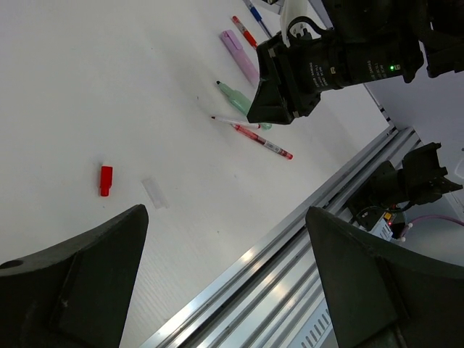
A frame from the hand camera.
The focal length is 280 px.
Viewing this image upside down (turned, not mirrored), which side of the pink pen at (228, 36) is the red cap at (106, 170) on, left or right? Right.
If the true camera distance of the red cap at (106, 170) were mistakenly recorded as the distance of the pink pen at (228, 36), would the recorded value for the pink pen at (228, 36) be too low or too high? Too low.
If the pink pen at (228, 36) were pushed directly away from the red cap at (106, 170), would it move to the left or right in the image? Right.
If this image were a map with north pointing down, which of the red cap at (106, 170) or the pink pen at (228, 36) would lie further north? The red cap.
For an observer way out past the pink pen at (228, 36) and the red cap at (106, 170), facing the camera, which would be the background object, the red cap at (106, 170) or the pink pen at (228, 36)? The red cap.
